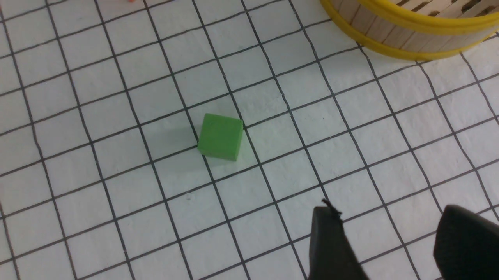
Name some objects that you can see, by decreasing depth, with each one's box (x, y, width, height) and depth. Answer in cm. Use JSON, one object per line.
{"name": "yellow basket", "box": [321, 0, 178, 60], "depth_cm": 31.1}
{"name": "green cube", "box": [198, 114, 45, 47], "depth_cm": 30.8}

